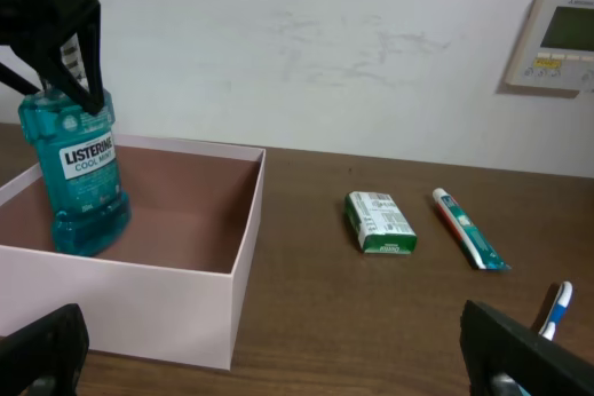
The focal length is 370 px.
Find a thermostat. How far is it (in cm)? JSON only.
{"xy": [577, 22], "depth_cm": 49.4}
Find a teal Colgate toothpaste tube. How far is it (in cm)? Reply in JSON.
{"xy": [477, 247], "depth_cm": 39.9}
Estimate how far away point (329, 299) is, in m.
0.333
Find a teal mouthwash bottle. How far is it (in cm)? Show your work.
Pixel: (68, 133)
Edges: (42, 174), (114, 156)
Apparent size = √((114 - 42)² + (174 - 156)²) = 74 px
Real size ≈ 5.6 cm
Depth = focal length × real size / apparent size = 370 × 5.6 / 74 = 28.0 cm
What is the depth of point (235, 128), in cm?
62.2
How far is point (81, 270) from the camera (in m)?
0.223
